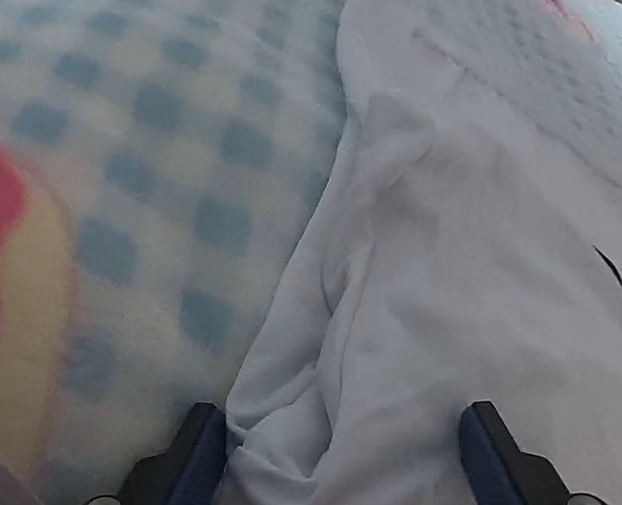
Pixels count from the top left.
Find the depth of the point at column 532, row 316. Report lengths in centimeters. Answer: 14.9 cm
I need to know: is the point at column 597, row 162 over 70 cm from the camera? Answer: no
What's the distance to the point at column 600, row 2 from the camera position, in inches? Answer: 32.9 in
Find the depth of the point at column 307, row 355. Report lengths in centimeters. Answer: 12.0 cm
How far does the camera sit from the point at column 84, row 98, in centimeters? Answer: 12.9 cm
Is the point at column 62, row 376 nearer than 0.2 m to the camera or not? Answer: yes
